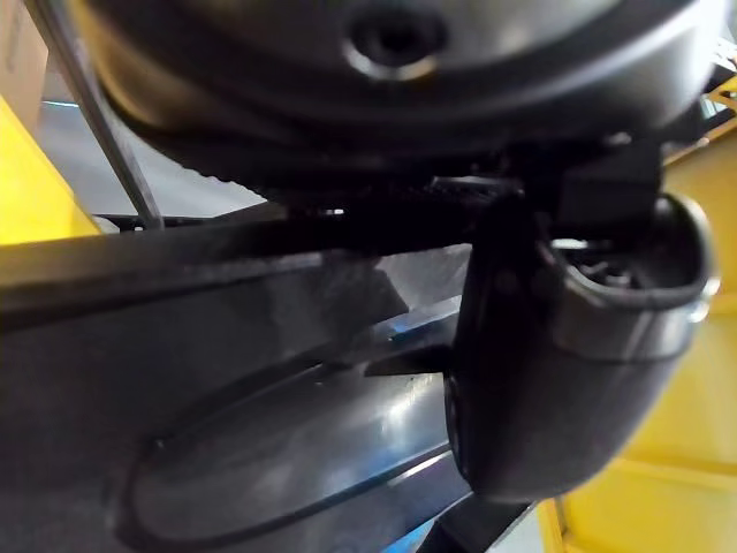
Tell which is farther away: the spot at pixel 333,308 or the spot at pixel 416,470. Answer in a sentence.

My answer is the spot at pixel 416,470.

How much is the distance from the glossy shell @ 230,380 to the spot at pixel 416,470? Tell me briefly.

Around 76 millimeters, point to point.

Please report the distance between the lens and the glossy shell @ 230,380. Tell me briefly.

Maybe 75 millimeters.

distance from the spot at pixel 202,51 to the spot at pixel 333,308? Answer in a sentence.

That's roughly 49 millimeters.

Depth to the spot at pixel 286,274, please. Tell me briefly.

Roughly 69 millimeters.

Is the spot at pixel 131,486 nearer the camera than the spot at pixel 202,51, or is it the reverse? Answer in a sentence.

It looks like the spot at pixel 202,51 is nearer.

